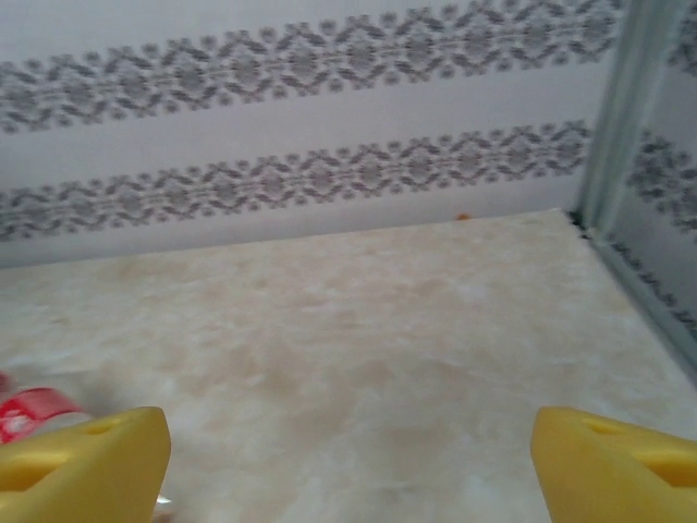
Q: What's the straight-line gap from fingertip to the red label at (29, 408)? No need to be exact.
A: 13 inches
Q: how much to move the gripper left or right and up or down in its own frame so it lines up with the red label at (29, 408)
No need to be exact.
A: 9 inches to the left / 6 inches down
